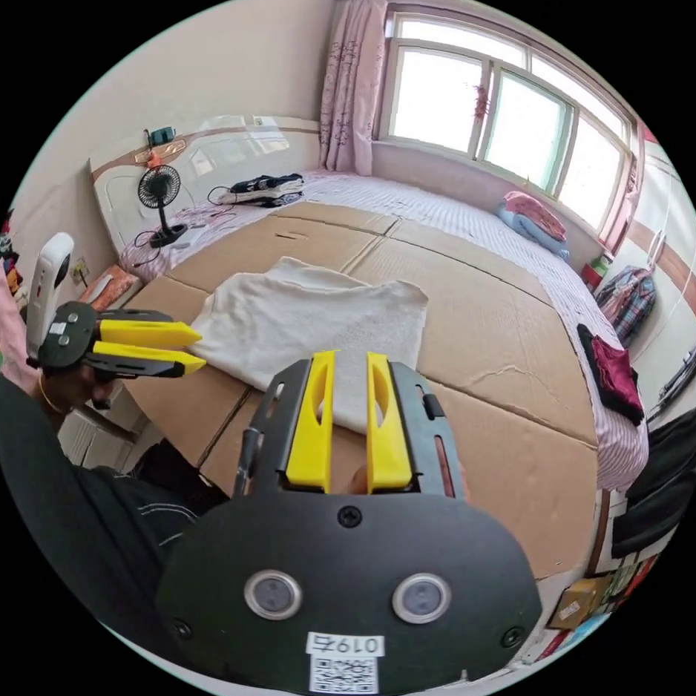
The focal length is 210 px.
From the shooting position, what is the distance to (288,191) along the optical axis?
1.378 metres

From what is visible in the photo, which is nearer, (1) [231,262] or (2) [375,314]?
(2) [375,314]

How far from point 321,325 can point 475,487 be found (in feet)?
1.655

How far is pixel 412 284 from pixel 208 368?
599mm

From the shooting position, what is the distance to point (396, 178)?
8.521 ft

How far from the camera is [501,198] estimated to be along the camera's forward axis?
2105 millimetres

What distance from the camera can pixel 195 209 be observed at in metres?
1.240

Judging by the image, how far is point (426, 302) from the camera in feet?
1.899

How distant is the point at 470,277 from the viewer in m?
0.807

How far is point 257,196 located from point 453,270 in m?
1.545

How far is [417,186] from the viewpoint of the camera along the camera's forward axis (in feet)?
8.402

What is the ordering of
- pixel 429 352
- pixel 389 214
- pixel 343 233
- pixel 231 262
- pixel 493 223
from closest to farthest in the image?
1. pixel 429 352
2. pixel 231 262
3. pixel 343 233
4. pixel 389 214
5. pixel 493 223

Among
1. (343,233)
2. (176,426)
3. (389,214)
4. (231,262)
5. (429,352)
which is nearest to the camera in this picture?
(176,426)

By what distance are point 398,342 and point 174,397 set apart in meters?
0.560

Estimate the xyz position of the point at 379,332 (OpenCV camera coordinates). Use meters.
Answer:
(0.078, -0.040, 0.508)

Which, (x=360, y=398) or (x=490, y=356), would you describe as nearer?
(x=360, y=398)

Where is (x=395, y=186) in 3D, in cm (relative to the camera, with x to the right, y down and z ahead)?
(62.8, -218.7, 228.4)

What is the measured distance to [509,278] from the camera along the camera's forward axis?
88.6cm

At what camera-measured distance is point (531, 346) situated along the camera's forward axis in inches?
22.49

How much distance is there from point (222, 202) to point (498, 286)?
2.100 m

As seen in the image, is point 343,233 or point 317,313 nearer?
point 317,313

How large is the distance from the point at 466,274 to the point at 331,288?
2.144 ft

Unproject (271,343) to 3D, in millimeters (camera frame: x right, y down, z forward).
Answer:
(-176, -12, 461)
